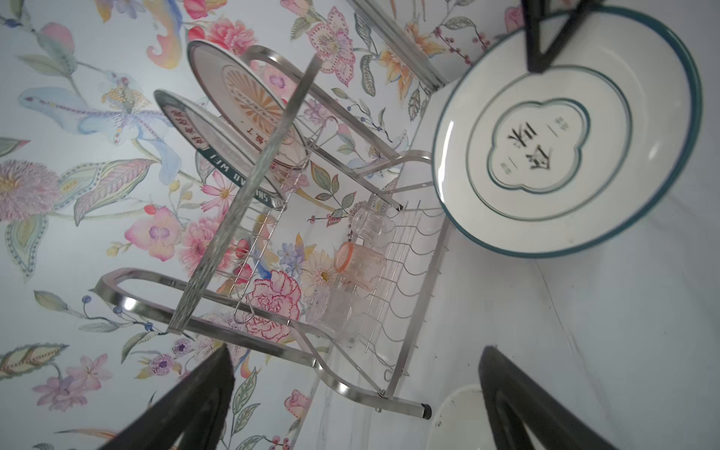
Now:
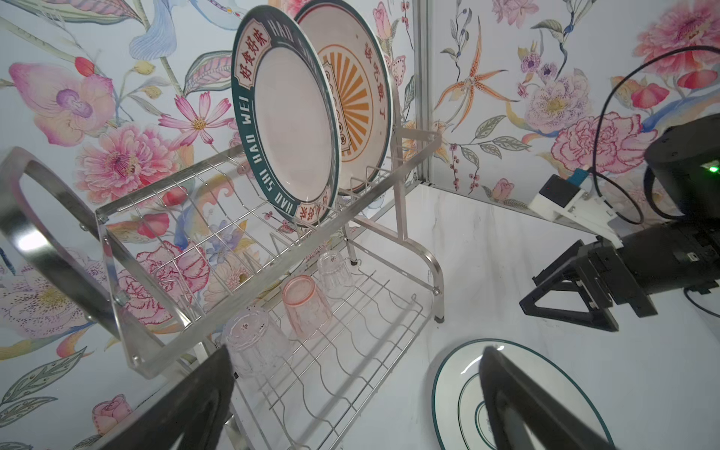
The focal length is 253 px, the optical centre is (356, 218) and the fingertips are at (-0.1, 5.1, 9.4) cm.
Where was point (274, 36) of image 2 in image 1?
[177, 105]
